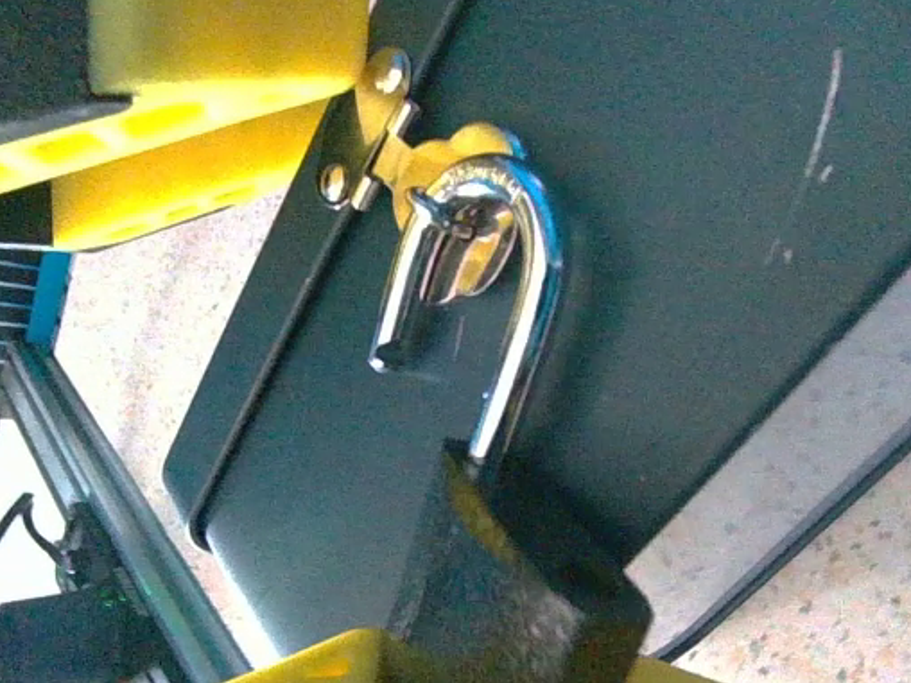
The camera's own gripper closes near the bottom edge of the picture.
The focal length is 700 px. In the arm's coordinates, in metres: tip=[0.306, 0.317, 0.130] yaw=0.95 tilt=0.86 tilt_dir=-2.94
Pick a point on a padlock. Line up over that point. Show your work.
Padlock: pixel (501, 624)
Where the gripper would land: (766, 564)
Offset right in the picture ~ 0.024 m (measured in the arm's xy plane; from this camera angle, the point appears left of the landing spot)
Offset up in the picture ~ 0.013 m (measured in the arm's xy plane; from this camera angle, the point appears below the landing spot)
Picture right, in the arm's axes = (cos(yaw), sin(yaw)) = (cos(0.95), sin(0.95)) = (0.582, 0.813)
Picture up, in the arm's axes = (-sin(yaw), cos(yaw)) = (-0.813, 0.582)
Move = offset right * picture right + offset up * picture up = 0.024 * (0.582, 0.813) + 0.013 * (-0.813, 0.582) = (0.003, 0.027) m
Target = tip + move = (0.306, 0.317) + (0.003, 0.027) = (0.309, 0.344) m
Distance to move = sqrt(0.003**2 + 0.027**2) = 0.027 m
Already lined up (within 0.02 m)? 0.027 >= 0.02, so no
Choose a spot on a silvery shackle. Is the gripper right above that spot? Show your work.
Silvery shackle: pixel (531, 311)
Where the gripper would land: (766, 564)
Offset right in the picture ~ 0.020 m (measured in the arm's xy plane; from this camera angle, the point appears left of the landing spot)
Offset up in the picture ~ 0.043 m
Picture right, in the arm's axes = (cos(yaw), sin(yaw)) = (cos(0.95), sin(0.95)) = (0.582, 0.813)
Picture up, in the arm's axes = (-sin(yaw), cos(yaw)) = (-0.813, 0.582)
Move = offset right * picture right + offset up * picture up = 0.020 * (0.582, 0.813) + 0.043 * (-0.813, 0.582) = (-0.023, 0.041) m
Target = tip + move = (0.306, 0.317) + (-0.023, 0.041) = (0.283, 0.358) m
Distance to move = sqrt((-0.023)**2 + 0.041**2) = 0.047 m
Lined up (within 0.02 m)? 0.047 >= 0.02, so no
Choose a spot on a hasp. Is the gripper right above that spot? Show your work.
Hasp: pixel (370, 131)
Where the gripper would land: (766, 564)
Offset right in the picture ~ -0.005 m
Offset up in the picture ~ 0.071 m
Picture right, in the arm's axes = (cos(yaw), sin(yaw)) = (cos(0.95), sin(0.95)) = (0.582, 0.813)
Picture up, in the arm's axes = (-sin(yaw), cos(yaw)) = (-0.813, 0.582)
Move = offset right * picture right + offset up * picture up = -0.005 * (0.582, 0.813) + 0.071 * (-0.813, 0.582) = (-0.061, 0.037) m
Target = tip + move = (0.306, 0.317) + (-0.061, 0.037) = (0.245, 0.354) m
Distance to move = sqrt((-0.061)**2 + 0.037**2) = 0.071 m
Lined up (within 0.02 m)? 0.071 >= 0.02, so no
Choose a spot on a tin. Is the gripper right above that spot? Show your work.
Tin: pixel (689, 241)
Where the gripper would land: (766, 564)
Offset right in the picture ~ 0.036 m (measured in the arm's xy plane; from this camera angle, the point appears left of the landing spot)
Offset up in the picture ~ 0.048 m
Picture right, in the arm's axes = (cos(yaw), sin(yaw)) = (cos(0.95), sin(0.95)) = (0.582, 0.813)
Picture up, in the arm's axes = (-sin(yaw), cos(yaw)) = (-0.813, 0.582)
Move = offset right * picture right + offset up * picture up = 0.036 * (0.582, 0.813) + 0.048 * (-0.813, 0.582) = (-0.018, 0.057) m
Target = tip + move = (0.306, 0.317) + (-0.018, 0.057) = (0.288, 0.374) m
Distance to move = sqrt((-0.018)**2 + 0.057**2) = 0.060 m
Lined up (within 0.02 m)? 0.060 >= 0.02, so no
